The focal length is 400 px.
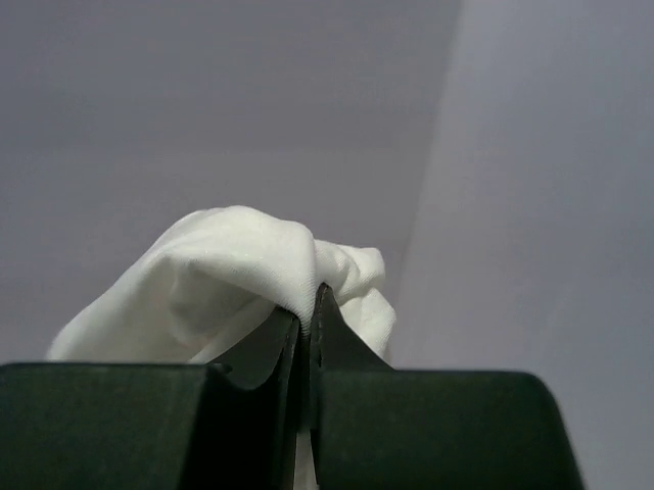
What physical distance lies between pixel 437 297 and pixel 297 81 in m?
0.355

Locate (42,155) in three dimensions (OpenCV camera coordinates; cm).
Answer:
(-27.0, -9.0, 37.4)

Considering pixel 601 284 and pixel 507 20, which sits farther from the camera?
pixel 507 20

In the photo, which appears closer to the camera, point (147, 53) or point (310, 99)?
point (147, 53)

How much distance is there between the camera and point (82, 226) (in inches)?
16.34

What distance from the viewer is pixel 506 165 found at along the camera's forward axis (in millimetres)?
458

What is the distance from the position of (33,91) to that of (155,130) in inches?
4.09

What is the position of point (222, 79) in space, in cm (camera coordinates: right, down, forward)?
(-11.0, -18.0, 41.5)

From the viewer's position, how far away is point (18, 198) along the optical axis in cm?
38.0

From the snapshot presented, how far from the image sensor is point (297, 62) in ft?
1.443

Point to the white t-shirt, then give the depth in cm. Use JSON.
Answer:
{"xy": [224, 271], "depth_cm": 12.2}

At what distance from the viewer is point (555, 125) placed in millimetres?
401

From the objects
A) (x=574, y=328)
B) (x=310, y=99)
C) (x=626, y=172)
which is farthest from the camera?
(x=310, y=99)

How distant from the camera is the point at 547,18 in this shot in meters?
0.396

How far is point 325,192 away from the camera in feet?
1.727

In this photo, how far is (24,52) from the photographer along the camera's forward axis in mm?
339

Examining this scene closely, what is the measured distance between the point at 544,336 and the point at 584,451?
0.122 m

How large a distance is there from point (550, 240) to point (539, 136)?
0.362ft
